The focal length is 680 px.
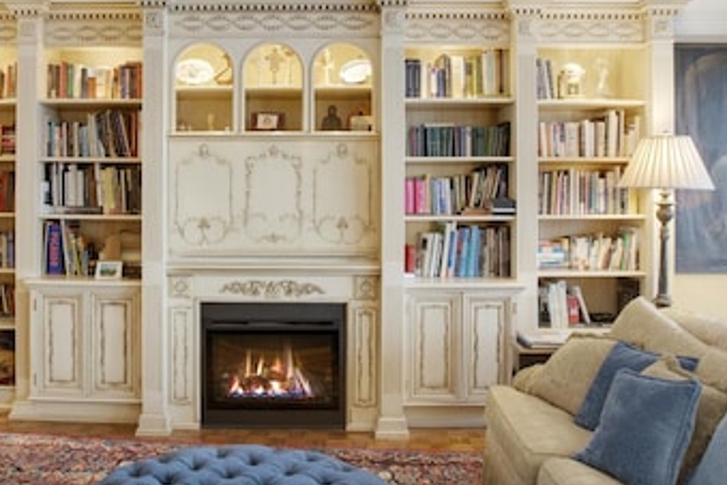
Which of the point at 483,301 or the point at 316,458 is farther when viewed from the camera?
the point at 483,301

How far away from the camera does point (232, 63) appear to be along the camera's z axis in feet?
13.0

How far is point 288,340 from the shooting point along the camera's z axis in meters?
4.12

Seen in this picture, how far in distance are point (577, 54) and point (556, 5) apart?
505mm

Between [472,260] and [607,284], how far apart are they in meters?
1.00

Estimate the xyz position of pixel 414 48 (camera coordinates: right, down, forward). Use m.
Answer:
(0.32, -1.24, 4.32)

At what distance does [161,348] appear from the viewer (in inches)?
155

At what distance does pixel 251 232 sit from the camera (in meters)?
4.10

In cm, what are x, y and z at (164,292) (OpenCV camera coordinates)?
(-118, 30, 393)

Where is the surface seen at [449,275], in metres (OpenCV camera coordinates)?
(0.51, 0.19, 4.32)

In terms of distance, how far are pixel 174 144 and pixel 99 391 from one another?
5.11 ft

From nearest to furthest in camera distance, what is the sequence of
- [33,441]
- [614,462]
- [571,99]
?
[614,462] → [33,441] → [571,99]

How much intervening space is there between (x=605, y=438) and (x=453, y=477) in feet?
3.90

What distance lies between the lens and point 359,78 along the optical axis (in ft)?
13.9

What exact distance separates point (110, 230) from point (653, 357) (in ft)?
10.4

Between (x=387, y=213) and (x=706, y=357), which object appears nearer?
(x=706, y=357)

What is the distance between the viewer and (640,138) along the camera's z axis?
14.5 feet

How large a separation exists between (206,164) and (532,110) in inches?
78.6

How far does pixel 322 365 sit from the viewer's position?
4.16 metres

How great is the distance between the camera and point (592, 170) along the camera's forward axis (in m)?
4.62

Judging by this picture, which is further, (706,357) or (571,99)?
(571,99)

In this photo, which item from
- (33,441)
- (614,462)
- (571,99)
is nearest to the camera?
(614,462)

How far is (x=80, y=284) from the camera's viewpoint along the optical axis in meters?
3.94
